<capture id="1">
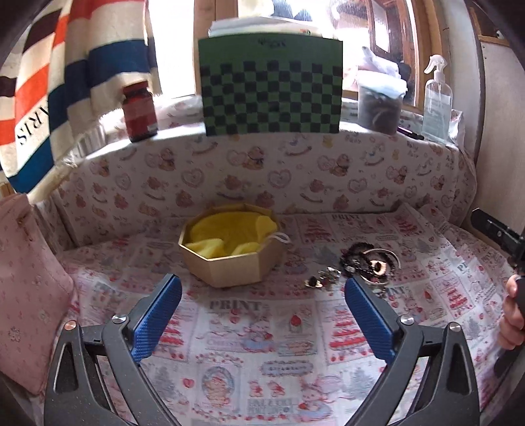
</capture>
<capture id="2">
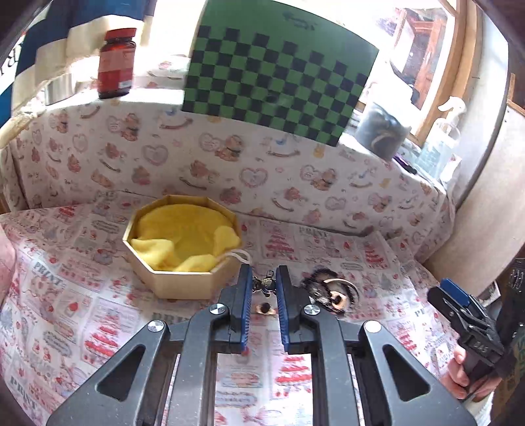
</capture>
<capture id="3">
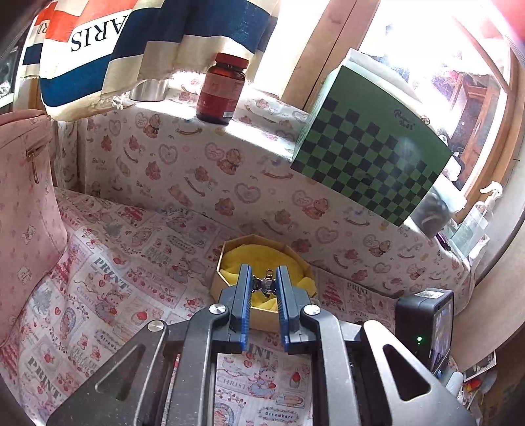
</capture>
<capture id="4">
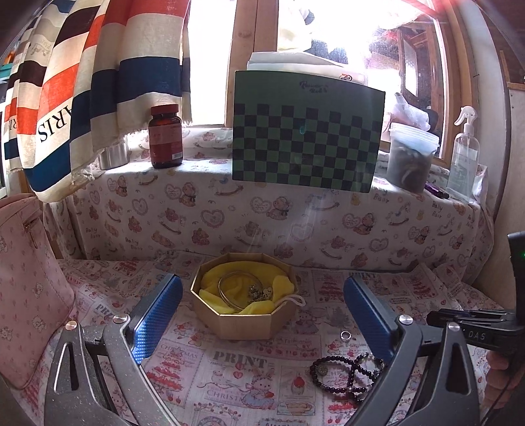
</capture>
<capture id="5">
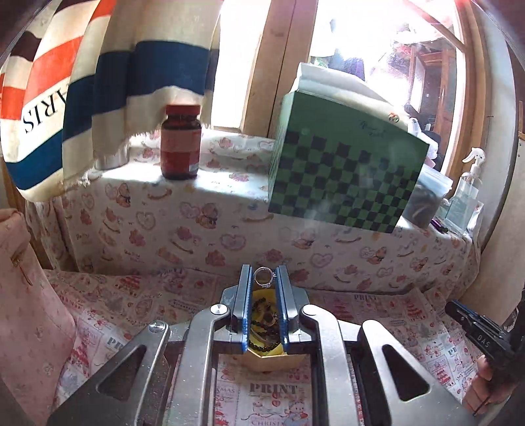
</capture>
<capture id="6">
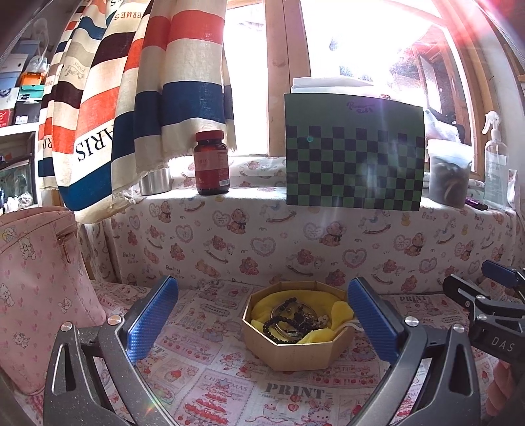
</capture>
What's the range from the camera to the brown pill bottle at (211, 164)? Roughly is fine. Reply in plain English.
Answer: From the viewpoint of this photo, the brown pill bottle at (211, 164) is 30 cm away.
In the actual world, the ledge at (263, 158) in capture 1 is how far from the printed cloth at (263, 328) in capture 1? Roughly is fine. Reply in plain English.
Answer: Going straight from the ledge at (263, 158) in capture 1 to the printed cloth at (263, 328) in capture 1 covers 22 cm.
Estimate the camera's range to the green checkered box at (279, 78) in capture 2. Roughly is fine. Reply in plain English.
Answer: The green checkered box at (279, 78) in capture 2 sits 15 cm from the camera.
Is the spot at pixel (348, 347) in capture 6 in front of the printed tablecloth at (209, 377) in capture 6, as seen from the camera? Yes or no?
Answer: no
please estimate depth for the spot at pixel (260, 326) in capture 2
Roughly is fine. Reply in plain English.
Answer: The spot at pixel (260, 326) in capture 2 sits 18 cm from the camera.
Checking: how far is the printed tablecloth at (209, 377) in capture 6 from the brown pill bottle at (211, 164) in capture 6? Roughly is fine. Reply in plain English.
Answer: Going straight from the printed tablecloth at (209, 377) in capture 6 to the brown pill bottle at (211, 164) in capture 6 covers 28 cm.
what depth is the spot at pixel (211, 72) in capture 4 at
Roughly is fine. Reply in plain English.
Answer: The spot at pixel (211, 72) in capture 4 lies at roughly 36 cm from the camera.
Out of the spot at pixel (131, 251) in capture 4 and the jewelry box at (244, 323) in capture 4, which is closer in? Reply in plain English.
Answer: Checking the spot at pixel (131, 251) in capture 4 against the jewelry box at (244, 323) in capture 4, the one with less depth is the jewelry box at (244, 323) in capture 4.
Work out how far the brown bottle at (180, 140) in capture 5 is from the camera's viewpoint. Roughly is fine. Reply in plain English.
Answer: In camera coordinates, the brown bottle at (180, 140) in capture 5 has a depth of 23 cm.
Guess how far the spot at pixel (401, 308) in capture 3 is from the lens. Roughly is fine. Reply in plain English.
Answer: The distance between the lens and the spot at pixel (401, 308) in capture 3 is 9 cm.
